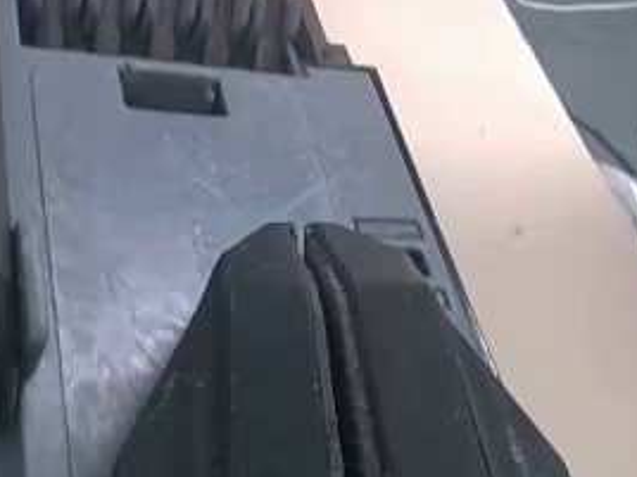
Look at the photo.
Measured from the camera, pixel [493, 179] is 16.9 cm away.
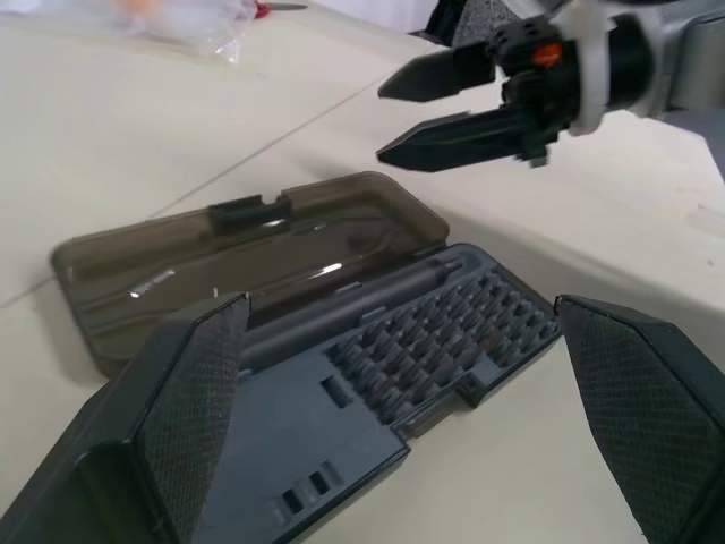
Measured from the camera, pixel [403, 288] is 22.3 cm away.
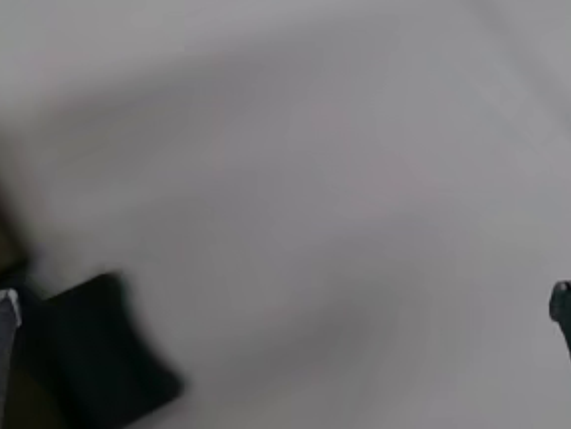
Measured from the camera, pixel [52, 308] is 17.1 cm away.
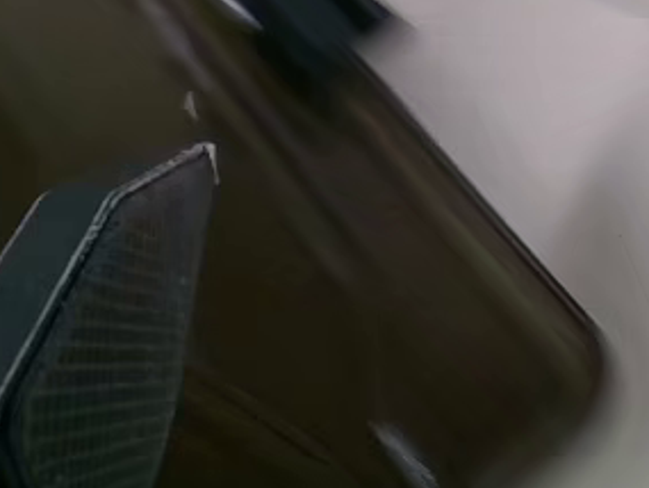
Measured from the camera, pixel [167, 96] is 18.0 cm away.
